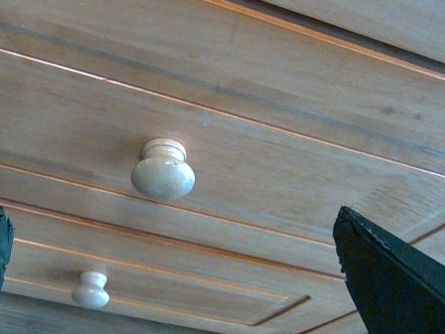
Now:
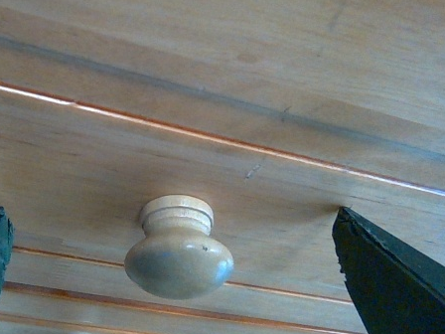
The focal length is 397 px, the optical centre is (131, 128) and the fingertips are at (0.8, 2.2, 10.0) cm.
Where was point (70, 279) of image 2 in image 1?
[95, 208]
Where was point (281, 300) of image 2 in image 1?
[242, 232]
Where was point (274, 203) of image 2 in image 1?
[222, 145]
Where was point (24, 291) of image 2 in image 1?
[62, 218]
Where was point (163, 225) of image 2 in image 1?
[154, 153]
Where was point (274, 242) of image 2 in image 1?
[227, 176]
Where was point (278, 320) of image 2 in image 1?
[243, 253]
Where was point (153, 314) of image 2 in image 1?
[153, 244]
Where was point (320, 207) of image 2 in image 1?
[250, 149]
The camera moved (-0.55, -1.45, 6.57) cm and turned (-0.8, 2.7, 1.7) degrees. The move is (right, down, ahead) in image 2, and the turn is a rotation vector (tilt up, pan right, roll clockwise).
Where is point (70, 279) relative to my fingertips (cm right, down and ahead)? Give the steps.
Same point in image 1: (95, 208)
Lens distortion: small
Corrected for the turn = (95, 208) rotated by (0.8, -2.7, -1.7) degrees = (78, 204)
Parallax in y = 204 − 279 = -75 px
Pixels from centre = 204 − 128 = 76 px
Depth = (focal length × move down − pixels from centre × move ahead) / parallax = (397 × (-1.45) − 76 × 6.57) / (-75) = (-575.65 − 499.32) / (-75) = -1074.97 / (-75) = 14.3 cm
Right of the camera = (x − centre x) × depth / focal length = (70 − 131) × 14.3 / 397 = -2.2 cm
Down from the camera = (y − centre y) × depth / focal length = (279 − 128) × 14.3 / 397 = 5.4 cm
From the fingertips = (right, down, depth) − fingertips = (-2.2, 5.4, 14.3) − (0.8, 2.2, 10.0) = (-3.0, 3.2, 4.3) cm
Would closing now pinch that exact spot? no
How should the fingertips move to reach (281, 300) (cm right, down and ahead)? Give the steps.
Same point in image 1: (242, 232)
Lens distortion: small
Corrected for the turn = (242, 232) rotated by (0.8, -2.7, -1.7) degrees = (225, 222)
Parallax in y = 222 − 300 = -78 px
Pixels from centre = 222 − 128 = 94 px
Depth = (focal length × move down − pixels from centre × move ahead) / parallax = (397 × (-1.45) − 94 × 6.57) / (-78) = (-575.65 − 617.58) / (-78) = -1193.23 / (-78) = 15.3 cm
Right of the camera = (x − centre x) × depth / focal length = (281 − 131) × 15.3 / 397 = 5.8 cm
Down from the camera = (y − centre y) × depth / focal length = (300 − 128) × 15.3 / 397 = 6.6 cm
From the fingertips = (right, down, depth) − fingertips = (5.8, 6.6, 15.3) − (0.8, 2.2, 10.0) = (5.0, 4.4, 5.3) cm
Would closing now pinch that exact spot? no
